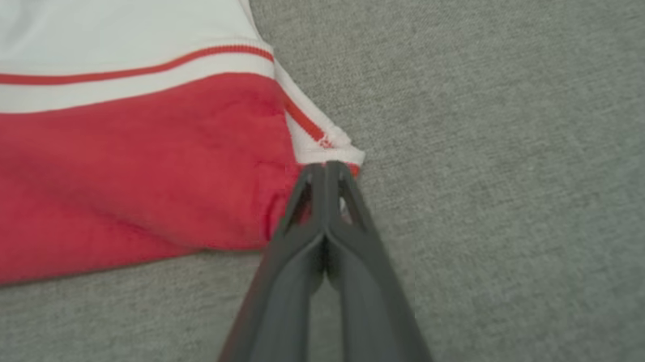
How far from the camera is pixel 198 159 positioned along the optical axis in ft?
0.376

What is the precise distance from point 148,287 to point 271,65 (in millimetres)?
72

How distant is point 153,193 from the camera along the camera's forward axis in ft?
0.366

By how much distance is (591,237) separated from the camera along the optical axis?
0.329ft

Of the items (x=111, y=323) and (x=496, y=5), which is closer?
(x=111, y=323)

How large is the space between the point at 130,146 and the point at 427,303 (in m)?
0.094

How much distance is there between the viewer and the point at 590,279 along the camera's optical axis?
97 millimetres

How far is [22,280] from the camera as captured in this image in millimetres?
114

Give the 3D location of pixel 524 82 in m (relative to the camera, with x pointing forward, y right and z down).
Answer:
(0.120, 0.061, -0.030)

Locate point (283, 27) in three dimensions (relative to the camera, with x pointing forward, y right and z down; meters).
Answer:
(0.142, -0.015, -0.056)

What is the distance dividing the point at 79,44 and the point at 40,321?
94mm

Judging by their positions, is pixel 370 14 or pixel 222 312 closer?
pixel 222 312

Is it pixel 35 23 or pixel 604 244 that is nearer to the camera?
pixel 604 244

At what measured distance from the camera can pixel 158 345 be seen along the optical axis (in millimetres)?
102

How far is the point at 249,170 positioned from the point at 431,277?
0.055m

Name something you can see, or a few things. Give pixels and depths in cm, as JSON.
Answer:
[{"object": "jersey", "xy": [36, 175], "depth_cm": 11.8}]

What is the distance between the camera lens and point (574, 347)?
9.2 centimetres

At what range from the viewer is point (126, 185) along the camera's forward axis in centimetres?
11.3
